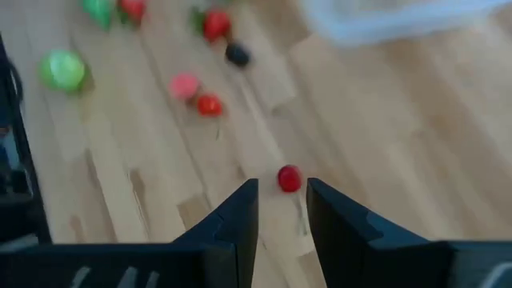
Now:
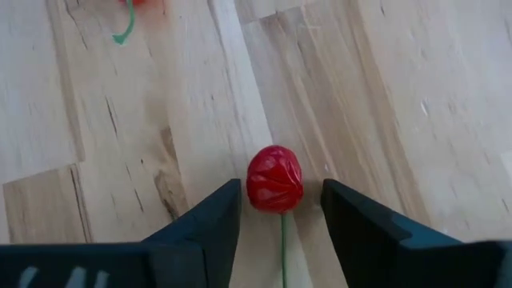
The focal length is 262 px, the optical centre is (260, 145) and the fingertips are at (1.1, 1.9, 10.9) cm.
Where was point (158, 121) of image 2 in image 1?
[235, 164]
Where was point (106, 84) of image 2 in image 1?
[210, 153]
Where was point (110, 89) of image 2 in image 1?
[212, 154]
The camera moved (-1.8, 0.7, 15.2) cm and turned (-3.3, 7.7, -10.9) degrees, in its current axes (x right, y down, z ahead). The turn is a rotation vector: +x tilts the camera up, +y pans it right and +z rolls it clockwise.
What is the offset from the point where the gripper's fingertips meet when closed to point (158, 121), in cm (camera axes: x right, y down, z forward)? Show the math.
In image 1: (235, 164)
Lens distortion: small
Corrected for the turn = (235, 164) rotated by (3.3, -7.7, 10.9) degrees = (197, 141)
Parallax in x = 197 - 158 = 39 px
Pixels from centre = 197 - 260 = -63 px
Depth = (focal length * move right - pixels from centre * move ahead) / parallax = (262 * (-1.8) - (-63) * 15.2) / 39 = (-471.6 - (-957.6)) / 39 = 486 / 39 = 12.5 cm
Right of the camera = (x - centre x) * depth / focal length = (158 - 260) * 12.5 / 262 = -4.9 cm
Down from the camera = (y - centre y) * depth / focal length = (121 - 145) * 12.5 / 262 = -1.1 cm
Offset = (right, down, depth) - fingertips = (-4.9, -1.1, 12.5) - (1.1, 1.9, 10.9) = (-6.0, -3.0, 1.6) cm
Would the fingertips close on that exact spot? no
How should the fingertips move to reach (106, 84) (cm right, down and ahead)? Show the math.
In image 1: (210, 153)
Lens distortion: small
Corrected for the turn = (210, 153) rotated by (3.3, -7.7, 10.9) degrees = (173, 125)
Parallax in x = 173 - 106 = 67 px
Pixels from centre = 173 - 260 = -87 px
Depth = (focal length * move right - pixels from centre * move ahead) / parallax = (262 * (-1.8) - (-87) * 15.2) / 67 = (-471.6 - (-1322.4)) / 67 = 850.8 / 67 = 12.7 cm
Right of the camera = (x - centre x) * depth / focal length = (106 - 260) * 12.7 / 262 = -7.5 cm
Down from the camera = (y - centre y) * depth / focal length = (84 - 145) * 12.7 / 262 = -3.0 cm
Offset = (right, down, depth) - fingertips = (-7.5, -3.0, 12.7) - (1.1, 1.9, 10.9) = (-8.6, -4.9, 1.8) cm
Would the fingertips close on that exact spot? no
